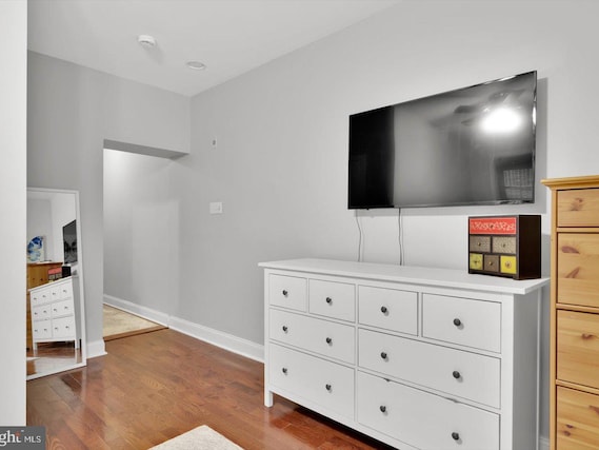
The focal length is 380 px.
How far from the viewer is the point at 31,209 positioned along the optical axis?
313 centimetres

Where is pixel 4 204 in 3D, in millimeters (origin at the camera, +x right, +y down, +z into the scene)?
(-1419, -96, 1881)

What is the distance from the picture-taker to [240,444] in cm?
203

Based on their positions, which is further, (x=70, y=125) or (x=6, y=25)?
(x=70, y=125)

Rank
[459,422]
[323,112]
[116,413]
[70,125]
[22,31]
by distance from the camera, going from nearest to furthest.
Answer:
[459,422] → [22,31] → [116,413] → [323,112] → [70,125]

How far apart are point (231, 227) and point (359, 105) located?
5.51ft

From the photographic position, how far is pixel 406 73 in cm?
235

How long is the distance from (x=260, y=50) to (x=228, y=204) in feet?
4.52

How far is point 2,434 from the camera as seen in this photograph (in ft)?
5.82

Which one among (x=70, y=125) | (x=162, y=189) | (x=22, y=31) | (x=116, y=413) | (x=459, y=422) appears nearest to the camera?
(x=459, y=422)

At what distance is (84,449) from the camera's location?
2.00 metres

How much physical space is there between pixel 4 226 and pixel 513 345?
2.34m

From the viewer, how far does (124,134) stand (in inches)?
146

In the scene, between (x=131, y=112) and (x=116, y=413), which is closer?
(x=116, y=413)

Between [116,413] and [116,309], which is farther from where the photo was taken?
[116,309]

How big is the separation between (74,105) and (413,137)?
9.67ft

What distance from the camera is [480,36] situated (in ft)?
6.73

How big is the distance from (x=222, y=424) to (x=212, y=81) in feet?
9.71

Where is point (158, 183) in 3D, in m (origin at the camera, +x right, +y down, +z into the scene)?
(-1.67, -0.49, 4.57)

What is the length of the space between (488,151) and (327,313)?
1209 millimetres

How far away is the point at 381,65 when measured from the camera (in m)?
2.47

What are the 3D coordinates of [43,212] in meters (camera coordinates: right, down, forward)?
(-2.10, -0.10, 3.20)

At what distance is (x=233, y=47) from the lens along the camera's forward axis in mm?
3021
